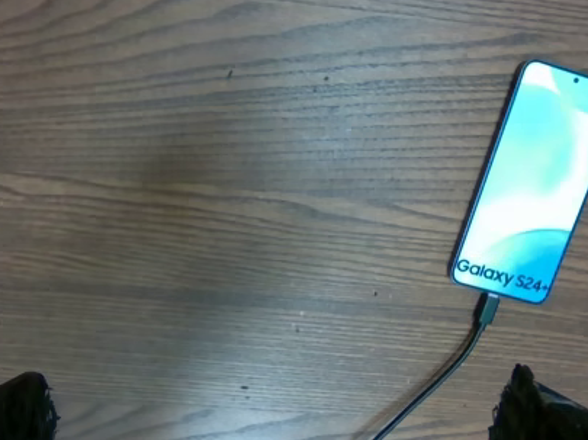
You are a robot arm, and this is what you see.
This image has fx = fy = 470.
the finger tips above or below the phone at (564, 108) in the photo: Below.
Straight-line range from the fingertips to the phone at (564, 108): 31.0 cm.
